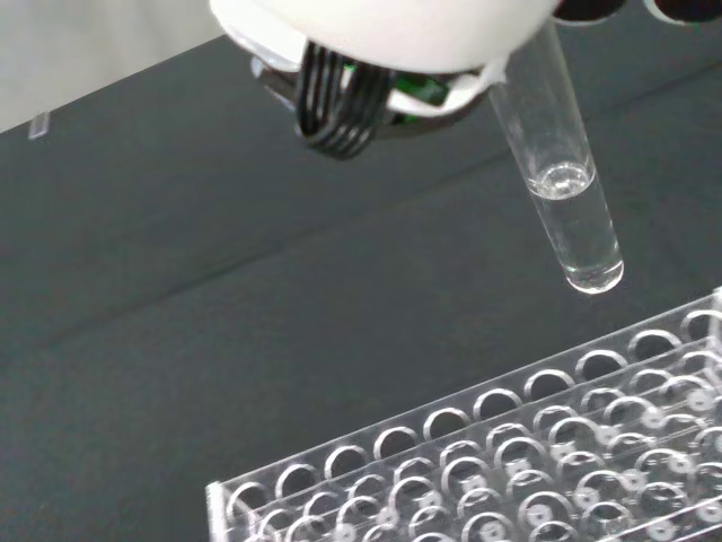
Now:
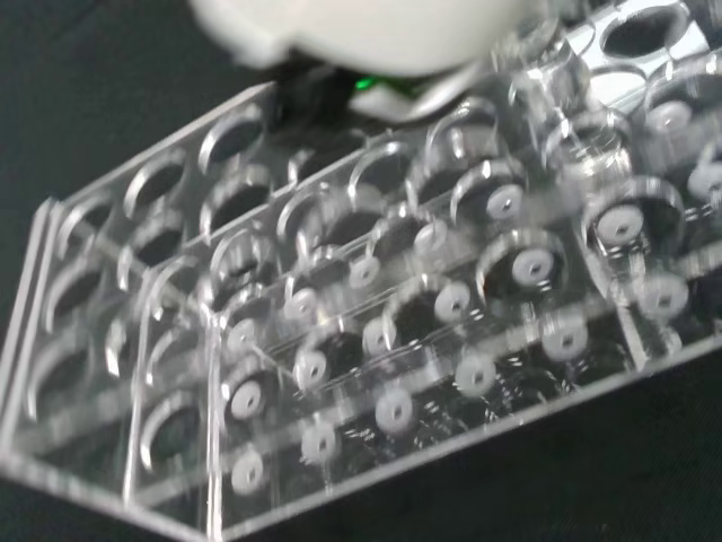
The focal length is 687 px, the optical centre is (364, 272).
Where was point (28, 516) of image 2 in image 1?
out of view
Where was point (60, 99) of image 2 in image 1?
[162, 344]
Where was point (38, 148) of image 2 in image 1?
[141, 376]
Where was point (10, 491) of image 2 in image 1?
out of view
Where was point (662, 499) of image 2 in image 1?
out of view
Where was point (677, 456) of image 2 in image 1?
out of view
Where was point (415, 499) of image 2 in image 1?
out of view
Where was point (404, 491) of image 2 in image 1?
out of view
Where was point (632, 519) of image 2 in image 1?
out of view
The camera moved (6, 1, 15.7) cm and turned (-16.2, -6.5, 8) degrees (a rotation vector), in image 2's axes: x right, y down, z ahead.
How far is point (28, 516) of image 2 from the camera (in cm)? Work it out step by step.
Same point in image 1: out of view, so can't triangulate
Estimated depth ≈ 25.7 cm
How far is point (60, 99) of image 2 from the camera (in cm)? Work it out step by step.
Same point in image 1: (162, 344)
Lens distortion: small
Corrected for the turn = (162, 344) rotated by (16.2, 6.5, -8) degrees = (242, 171)
Parallax in x = 242 − 60 = 182 px
Pixels from centre = 242 − 364 = -122 px
Depth = (focal length × move right − pixels from centre × move ahead) / parallax = (687 × 6 − (-122) × 15.7) / 182 = (4122 − (-1915.4)) / 182 = 6037.4 / 182 = 33.2 cm
